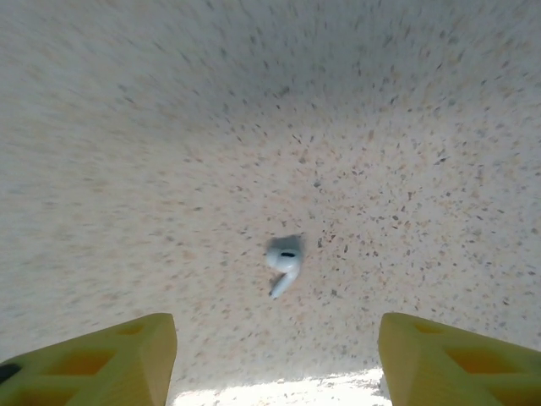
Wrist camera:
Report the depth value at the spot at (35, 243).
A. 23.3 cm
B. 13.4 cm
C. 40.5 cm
A
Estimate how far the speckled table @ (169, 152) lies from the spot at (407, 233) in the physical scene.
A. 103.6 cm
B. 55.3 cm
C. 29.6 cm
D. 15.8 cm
D
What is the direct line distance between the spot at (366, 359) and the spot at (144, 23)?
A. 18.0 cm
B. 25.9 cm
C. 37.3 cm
B
